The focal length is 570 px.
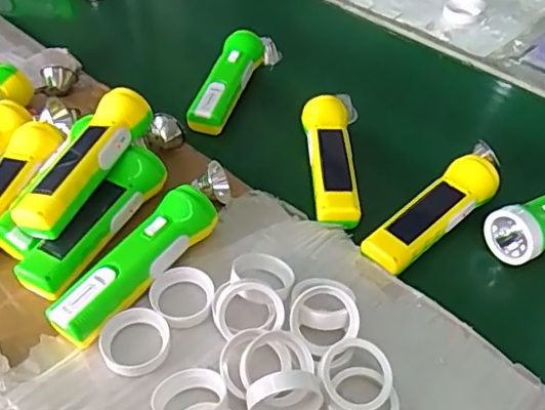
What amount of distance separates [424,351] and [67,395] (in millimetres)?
276

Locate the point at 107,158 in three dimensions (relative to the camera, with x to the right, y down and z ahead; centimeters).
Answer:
(-14.8, -4.2, 51.3)

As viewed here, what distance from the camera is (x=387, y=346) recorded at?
458mm

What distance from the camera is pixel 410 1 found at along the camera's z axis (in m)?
0.83

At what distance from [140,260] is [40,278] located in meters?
0.08

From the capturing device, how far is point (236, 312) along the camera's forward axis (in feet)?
1.57

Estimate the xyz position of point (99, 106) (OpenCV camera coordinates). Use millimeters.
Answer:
(-163, -93, 539)

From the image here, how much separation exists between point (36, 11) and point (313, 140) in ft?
1.70

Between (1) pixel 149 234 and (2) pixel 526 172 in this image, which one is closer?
(1) pixel 149 234

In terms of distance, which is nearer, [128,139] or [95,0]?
[128,139]

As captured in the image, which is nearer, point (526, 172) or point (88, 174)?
point (88, 174)

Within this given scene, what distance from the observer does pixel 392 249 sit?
51.1 centimetres

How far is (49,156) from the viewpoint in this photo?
54.5cm

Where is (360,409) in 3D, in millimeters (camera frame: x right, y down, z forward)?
(63, 146, 409)

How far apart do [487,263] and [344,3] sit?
457 mm

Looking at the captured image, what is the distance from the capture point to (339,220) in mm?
547

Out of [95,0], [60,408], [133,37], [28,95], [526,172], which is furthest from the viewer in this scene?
[133,37]

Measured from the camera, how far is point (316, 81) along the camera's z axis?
739 millimetres

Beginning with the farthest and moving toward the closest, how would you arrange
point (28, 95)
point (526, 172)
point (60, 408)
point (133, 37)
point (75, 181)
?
point (133, 37) → point (526, 172) → point (28, 95) → point (75, 181) → point (60, 408)

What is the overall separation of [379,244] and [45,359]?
295 millimetres

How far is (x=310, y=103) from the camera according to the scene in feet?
2.03

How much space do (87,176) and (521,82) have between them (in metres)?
0.53

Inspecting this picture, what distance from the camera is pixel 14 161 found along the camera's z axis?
1.768 ft
